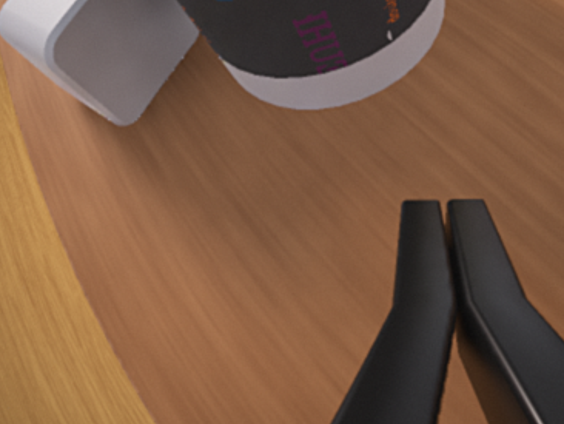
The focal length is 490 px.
Q: Give me the range from the camera to point x=60, y=329. Answer in inches. Roughly is fine. Reply in plain English.
A: The camera sees point x=60, y=329 at a depth of 42 inches.
Q: Tell me whether point x=261, y=94 is closer to the camera than point x=389, y=278.
A: Nope
Q: camera to the plug @ x=99, y=23 distance pls
Answer in inches. Roughly is fine. Reply in plain English.
A: Measured from the camera, the plug @ x=99, y=23 is 5 inches away.
